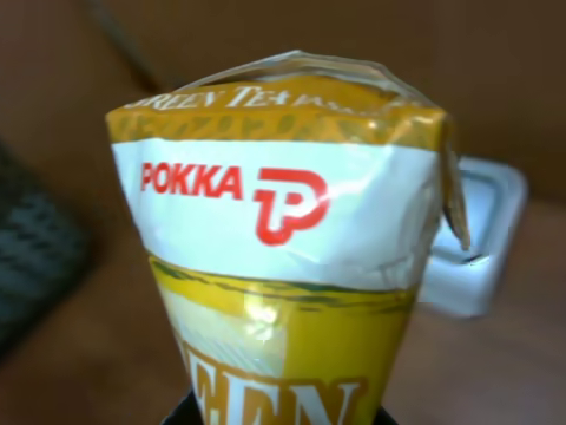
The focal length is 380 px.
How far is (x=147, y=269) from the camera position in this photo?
0.520m

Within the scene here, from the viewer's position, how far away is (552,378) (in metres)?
0.321

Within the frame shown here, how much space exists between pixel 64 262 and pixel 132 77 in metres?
0.496

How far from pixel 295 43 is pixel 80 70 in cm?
58.9

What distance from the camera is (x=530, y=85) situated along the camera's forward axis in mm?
327

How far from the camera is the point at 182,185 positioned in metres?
0.060

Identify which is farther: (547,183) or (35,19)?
(35,19)

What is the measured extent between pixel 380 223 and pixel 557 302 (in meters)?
0.390

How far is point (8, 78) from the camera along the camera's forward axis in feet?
2.407

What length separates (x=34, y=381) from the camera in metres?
0.470

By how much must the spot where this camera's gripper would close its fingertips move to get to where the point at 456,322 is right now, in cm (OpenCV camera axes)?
(16.8, 7.1, 27.2)

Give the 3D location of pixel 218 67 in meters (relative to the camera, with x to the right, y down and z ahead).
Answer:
(-0.101, -0.226, 0.594)

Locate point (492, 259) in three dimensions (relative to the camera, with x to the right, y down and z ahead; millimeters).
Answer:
(175, 39, 320)

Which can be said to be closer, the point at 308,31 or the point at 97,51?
the point at 308,31

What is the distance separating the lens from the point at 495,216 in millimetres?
328

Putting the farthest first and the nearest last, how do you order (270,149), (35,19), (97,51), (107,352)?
(97,51) → (35,19) → (107,352) → (270,149)

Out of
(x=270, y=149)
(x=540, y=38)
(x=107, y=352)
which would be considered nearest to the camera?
(x=270, y=149)

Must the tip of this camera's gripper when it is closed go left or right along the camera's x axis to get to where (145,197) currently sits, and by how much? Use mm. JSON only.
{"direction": "left", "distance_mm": 22}

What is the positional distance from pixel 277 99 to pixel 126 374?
466 millimetres

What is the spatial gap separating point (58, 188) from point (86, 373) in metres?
0.385

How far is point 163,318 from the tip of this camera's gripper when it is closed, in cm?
41.2

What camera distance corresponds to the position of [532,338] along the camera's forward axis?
342 millimetres

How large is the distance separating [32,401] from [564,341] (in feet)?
1.883

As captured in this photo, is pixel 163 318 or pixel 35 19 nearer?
pixel 163 318

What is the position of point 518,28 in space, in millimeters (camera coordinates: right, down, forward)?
(183, -143, 297)

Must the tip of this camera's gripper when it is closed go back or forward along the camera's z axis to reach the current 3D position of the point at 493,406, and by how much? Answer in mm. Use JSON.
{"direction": "forward", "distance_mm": 227}

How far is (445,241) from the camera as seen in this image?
34.5 cm
